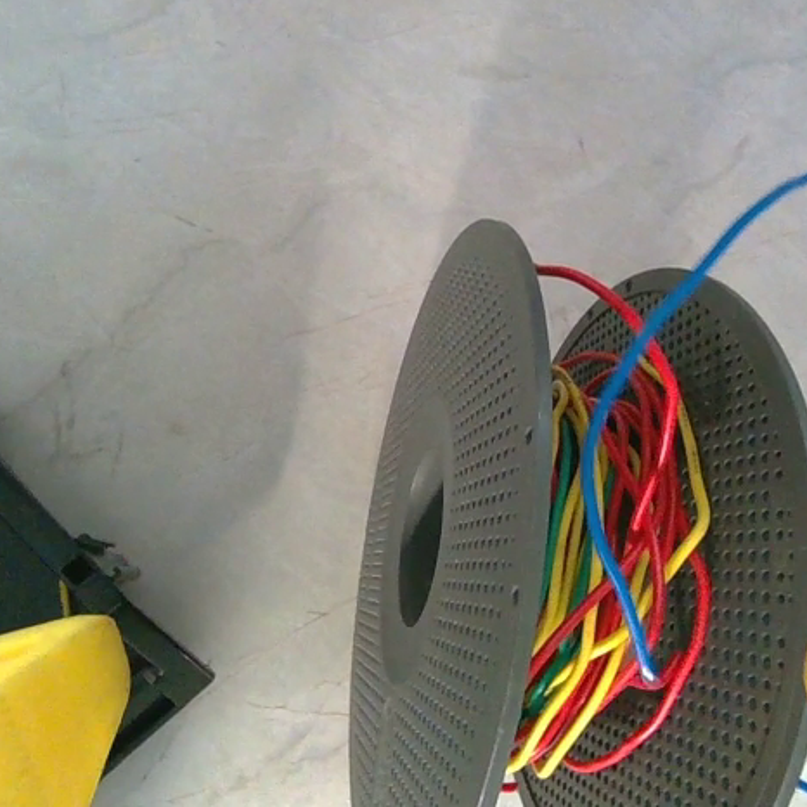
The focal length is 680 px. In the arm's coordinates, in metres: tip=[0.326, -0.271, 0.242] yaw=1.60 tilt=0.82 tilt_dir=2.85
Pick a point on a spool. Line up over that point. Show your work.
Spool: pixel (487, 548)
Where the gripper would land: (303, 626)
Error right in the image ≈ 0.021 m
Error up in the image ≈ 0.018 m
Image right, in the arm's axes = (cos(yaw), sin(yaw)) = (cos(1.60), sin(1.60)) = (-0.029, 1.000)
Image up, in the arm's axes = (-sin(yaw), cos(yaw)) = (-1.000, -0.029)
Move = error right × image right + error up × image up = 0.021 × (-0.029, 1.000) + 0.018 × (-1.000, -0.029) = (-0.019, 0.020) m
New position = tip + move = (0.326, -0.271) + (-0.019, 0.020) = (0.307, -0.251) m
Length of the move = √((-0.019)² + 0.020²) = 0.028 m
Already lined up (within 0.02 m)? 0.028 ≥ 0.02, so no
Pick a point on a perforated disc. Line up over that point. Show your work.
Perforated disc: pixel (471, 664)
Where the gripper would land: (303, 626)
Error right in the image ≈ 0.018 m
Error up in the image ≈ -0.005 m
Image right, in the arm's axes = (cos(yaw), sin(yaw)) = (cos(1.60), sin(1.60)) = (-0.029, 1.000)
Image up, in the arm's axes = (-sin(yaw), cos(yaw)) = (-1.000, -0.029)
Move = error right × image right + error up × image up = 0.018 × (-0.029, 1.000) + (-0.005) × (-1.000, -0.029) = (0.004, 0.018) m
New position = tip + move = (0.326, -0.271) + (0.004, 0.018) = (0.330, -0.253) m
Length of the move = √(0.004² + 0.018²) = 0.018 m
Already lined up (within 0.02 m)? 0.018 < 0.02, so yes
